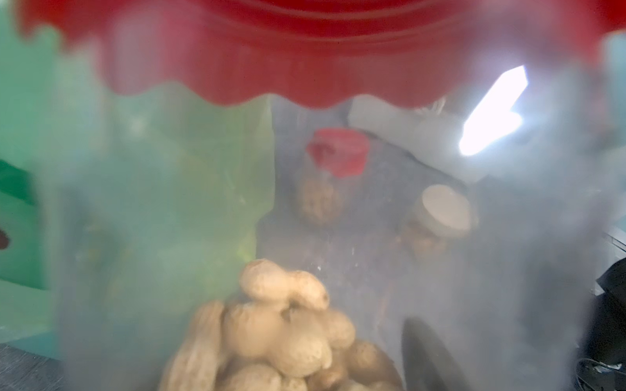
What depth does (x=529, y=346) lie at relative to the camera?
1.066ft

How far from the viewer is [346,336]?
3.30 inches

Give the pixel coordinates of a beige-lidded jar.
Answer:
[444,211]

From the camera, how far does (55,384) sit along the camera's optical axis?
0.198 m

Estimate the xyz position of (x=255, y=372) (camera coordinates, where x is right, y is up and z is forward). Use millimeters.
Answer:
(-16, -46, 70)

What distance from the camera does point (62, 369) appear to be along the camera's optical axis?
204 mm

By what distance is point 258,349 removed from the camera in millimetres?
76

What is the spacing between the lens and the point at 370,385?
2.68 inches

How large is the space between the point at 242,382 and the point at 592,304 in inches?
17.94

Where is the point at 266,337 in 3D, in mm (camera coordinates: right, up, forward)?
(-14, -40, 78)

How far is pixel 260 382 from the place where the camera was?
68 millimetres

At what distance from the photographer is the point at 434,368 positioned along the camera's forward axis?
66 millimetres
